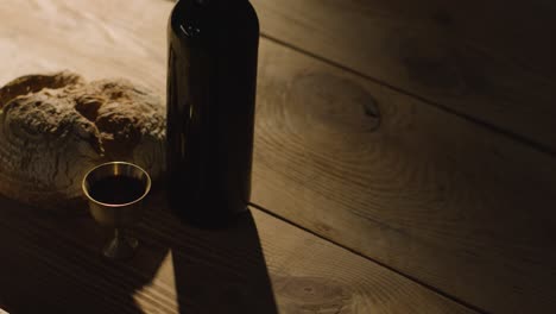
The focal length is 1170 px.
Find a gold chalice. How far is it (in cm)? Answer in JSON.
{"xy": [117, 202], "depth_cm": 99.2}
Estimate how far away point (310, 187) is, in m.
1.11
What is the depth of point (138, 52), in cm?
124.2
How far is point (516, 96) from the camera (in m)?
1.26
